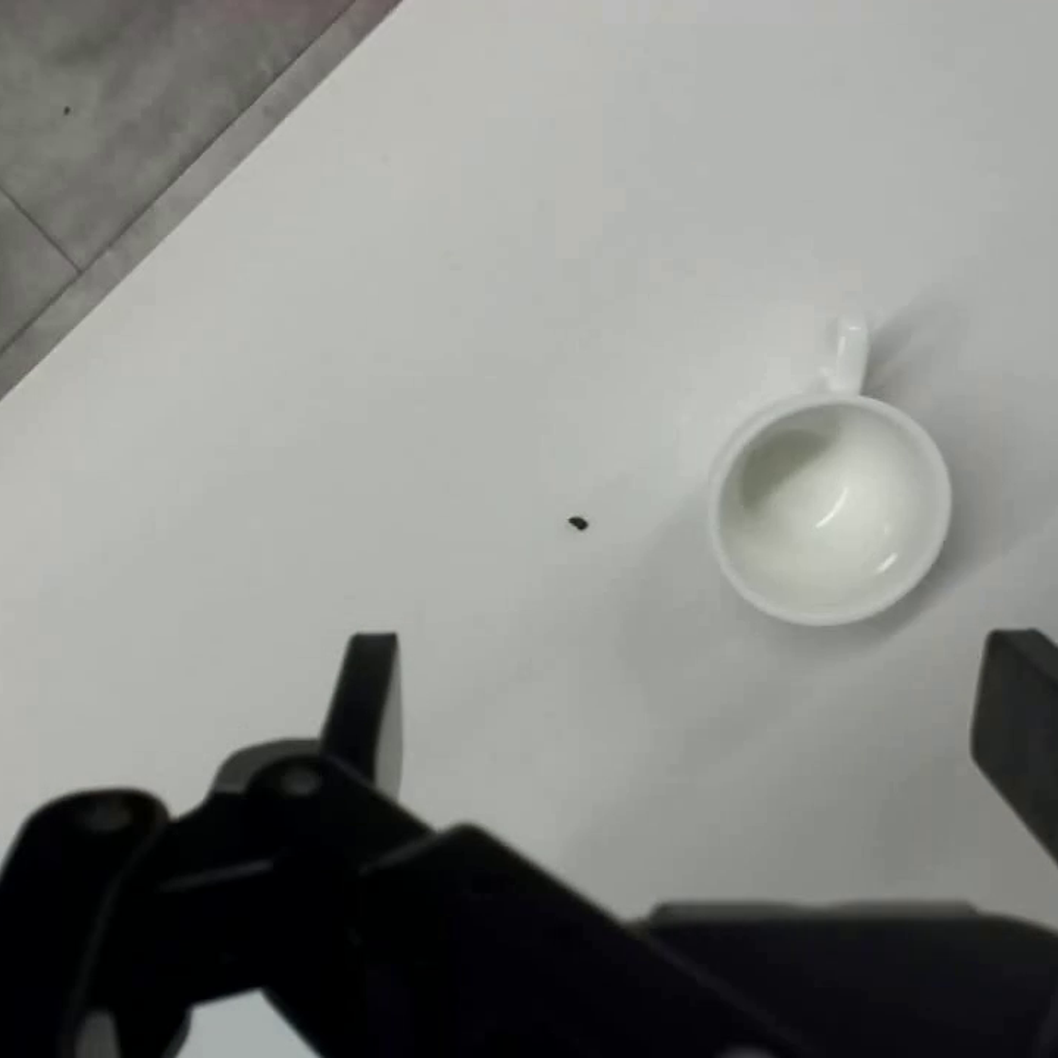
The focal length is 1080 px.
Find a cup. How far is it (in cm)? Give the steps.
Position in the image: (828, 490)
Edge pixels: (744, 597), (909, 417)
Apparent size = sqrt((909 - 744)^2 + (597 - 417)^2) = 244 px
True size: about 7.0 cm
Depth = focal length * true size / apparent size = 1080 * 7.0 / 244 = 31.0 cm
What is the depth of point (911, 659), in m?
0.345
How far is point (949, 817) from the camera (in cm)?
36.0
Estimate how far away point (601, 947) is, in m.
0.083
